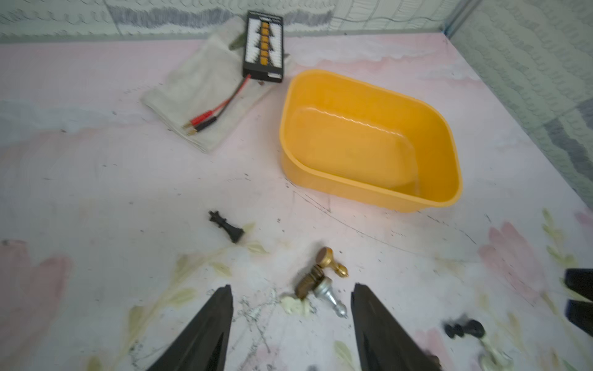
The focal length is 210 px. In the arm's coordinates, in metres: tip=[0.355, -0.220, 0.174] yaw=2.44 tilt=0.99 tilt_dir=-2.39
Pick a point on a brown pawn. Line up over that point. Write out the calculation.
Brown pawn: at (324, 259)
Spot straight below the gripper: (268, 301)
Gap right in the image ≈ 0.060 m
Gap up in the image ≈ 0.039 m
Image right, in the arm's axes = (cos(yaw), sin(yaw)) = (cos(2.44), sin(2.44)) = (-0.764, 0.645)
Image up, in the arm's axes = (-sin(yaw), cos(yaw)) = (-0.645, -0.764)
Move = gap right × image right + gap up × image up = 0.060 × (-0.764, 0.645) + 0.039 × (-0.645, -0.764) = (-0.071, 0.009) m
New position = tip + move = (0.355, -0.220) + (-0.071, 0.009) = (0.284, -0.211) m
Distance to move = √((-0.071)² + 0.009²) = 0.072 m
Lined up already (within 0.02 m)? 0.072 ≥ 0.02, so no
